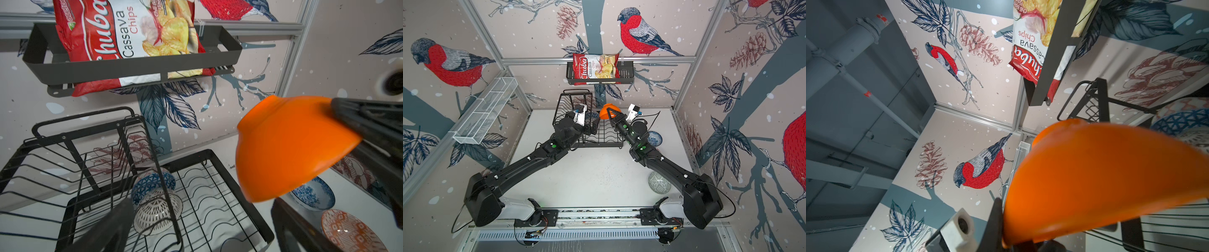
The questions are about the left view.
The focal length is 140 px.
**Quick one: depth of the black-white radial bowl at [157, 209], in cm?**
About 37.6 cm.

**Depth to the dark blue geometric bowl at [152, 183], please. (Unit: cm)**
Maybe 34.9 cm.

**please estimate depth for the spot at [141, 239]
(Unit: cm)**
I'd say 32.7 cm.

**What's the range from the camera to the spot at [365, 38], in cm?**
43.0 cm or so.

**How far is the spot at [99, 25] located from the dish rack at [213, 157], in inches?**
Close to 17.1 in.

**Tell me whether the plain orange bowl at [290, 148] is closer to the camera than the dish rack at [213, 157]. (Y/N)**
Y

